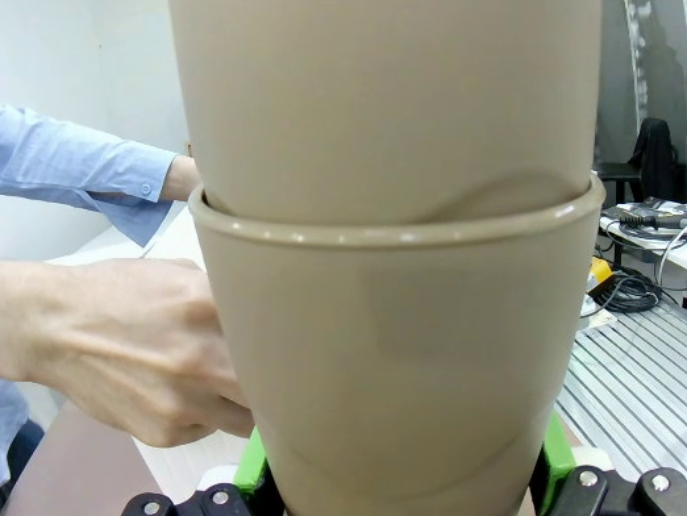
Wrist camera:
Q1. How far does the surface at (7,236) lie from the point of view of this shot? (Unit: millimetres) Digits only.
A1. 1691

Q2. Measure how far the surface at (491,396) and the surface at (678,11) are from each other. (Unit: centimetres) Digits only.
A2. 346.5

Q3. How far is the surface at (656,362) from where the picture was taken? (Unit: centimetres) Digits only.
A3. 67.8

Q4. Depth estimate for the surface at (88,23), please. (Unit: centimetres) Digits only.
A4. 261.7

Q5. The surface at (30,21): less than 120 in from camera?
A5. Yes.

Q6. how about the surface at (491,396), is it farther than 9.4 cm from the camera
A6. No.

